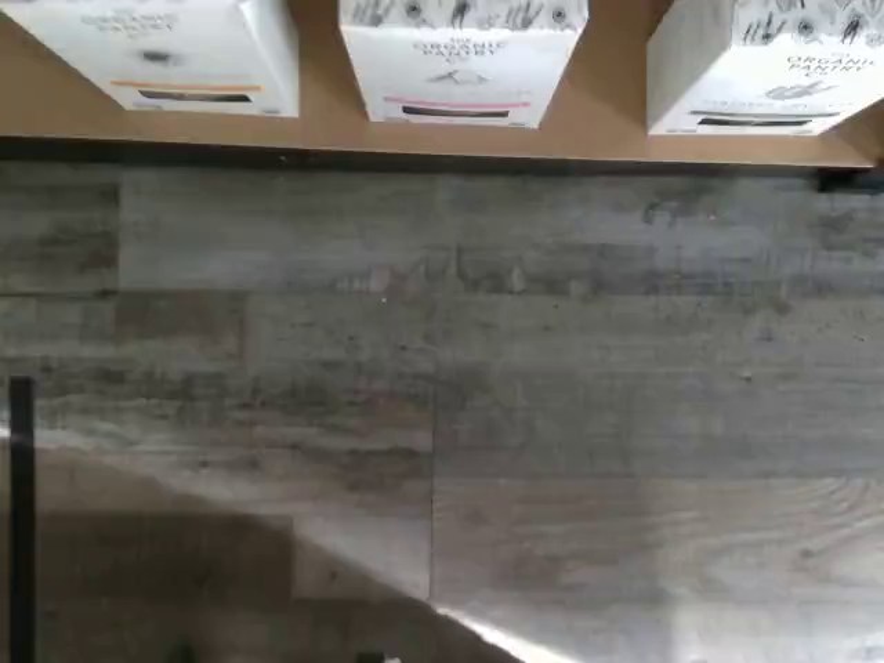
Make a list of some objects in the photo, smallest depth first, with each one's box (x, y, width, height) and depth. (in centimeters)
1. white cardboard box: [648, 0, 236, 135]; 44.3 cm
2. white cardboard box: [340, 0, 248, 127]; 45.2 cm
3. white cardboard box: [0, 0, 298, 116]; 47.3 cm
4. black metal bar: [8, 377, 28, 286]; 64.8 cm

